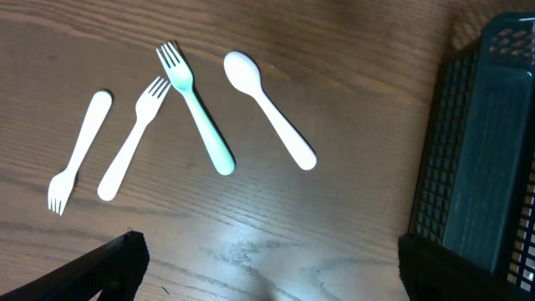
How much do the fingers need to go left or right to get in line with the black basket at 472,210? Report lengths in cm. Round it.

23 cm to the right

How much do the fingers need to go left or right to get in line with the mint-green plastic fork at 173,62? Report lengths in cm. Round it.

11 cm to the left

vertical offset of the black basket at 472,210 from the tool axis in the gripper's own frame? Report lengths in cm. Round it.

12 cm down

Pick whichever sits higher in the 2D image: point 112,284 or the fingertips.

the fingertips

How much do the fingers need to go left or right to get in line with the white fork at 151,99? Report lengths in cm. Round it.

14 cm to the left

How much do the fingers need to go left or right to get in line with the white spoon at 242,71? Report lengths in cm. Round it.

3 cm to the left

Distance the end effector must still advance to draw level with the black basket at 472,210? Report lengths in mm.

173 mm

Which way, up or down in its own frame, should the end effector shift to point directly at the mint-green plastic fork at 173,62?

up

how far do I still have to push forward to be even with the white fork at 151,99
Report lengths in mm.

235 mm

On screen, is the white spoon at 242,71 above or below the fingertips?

above

